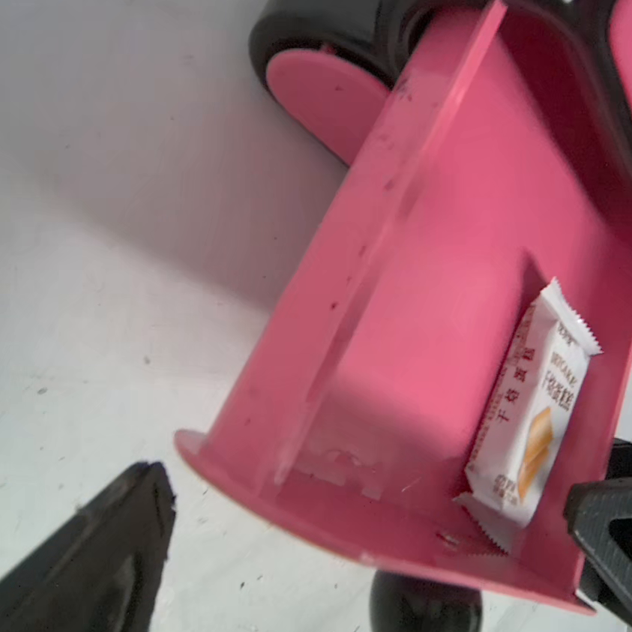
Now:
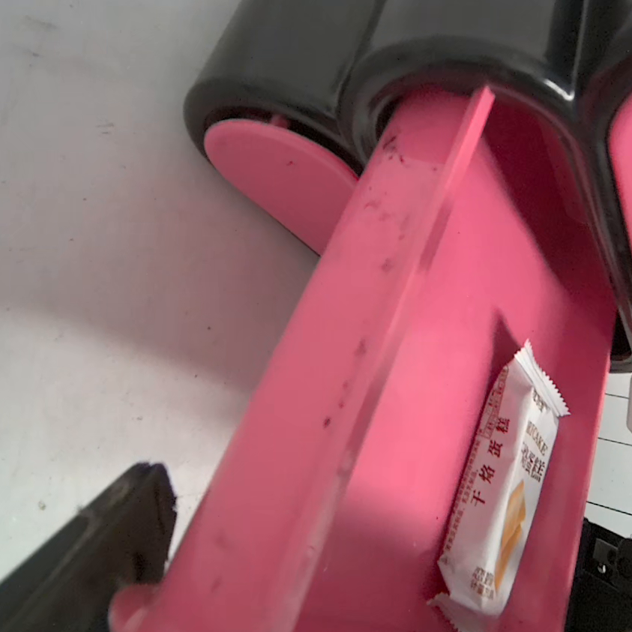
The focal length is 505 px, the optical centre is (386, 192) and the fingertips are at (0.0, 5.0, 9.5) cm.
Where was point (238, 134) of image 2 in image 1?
[294, 63]
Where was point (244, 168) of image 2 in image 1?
[298, 95]
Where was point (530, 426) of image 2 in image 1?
[556, 357]
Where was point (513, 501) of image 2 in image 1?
[537, 423]
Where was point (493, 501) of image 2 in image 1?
[517, 419]
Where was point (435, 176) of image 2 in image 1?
[449, 83]
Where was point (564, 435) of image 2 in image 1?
[595, 372]
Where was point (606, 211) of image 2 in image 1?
[618, 115]
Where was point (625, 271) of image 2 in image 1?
out of view
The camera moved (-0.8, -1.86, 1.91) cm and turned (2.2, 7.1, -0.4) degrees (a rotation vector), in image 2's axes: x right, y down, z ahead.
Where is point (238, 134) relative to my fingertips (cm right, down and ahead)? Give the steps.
Match in image 1: (294, 63)
Lens distortion: small, but non-square pixels can throw off triangulation
Estimated depth ≈ 13.5 cm
Right of the camera = (x − centre x) × depth / focal length = (238 − 386) × 13.5 / 505 = -4.0 cm
Down from the camera = (y − centre y) × depth / focal length = (134 − 192) × 13.5 / 505 = -1.6 cm
Offset = (right, down, depth) − fingertips = (-4.0, -1.6, 13.5) − (0.0, 5.0, 9.5) = (-4.0, -6.6, 4.0) cm
Between the fingers? no
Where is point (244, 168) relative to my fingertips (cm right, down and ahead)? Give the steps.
Match in image 1: (298, 95)
Lens distortion: small, but non-square pixels can throw off triangulation
Estimated depth ≈ 15.2 cm
Right of the camera = (x − centre x) × depth / focal length = (244 − 386) × 15.2 / 505 = -4.3 cm
Down from the camera = (y − centre y) × depth / focal length = (168 − 192) × 15.2 / 505 = -0.7 cm
Offset = (right, down, depth) − fingertips = (-4.3, -0.7, 15.2) − (0.0, 5.0, 9.5) = (-4.3, -5.7, 5.7) cm
Between the fingers? no
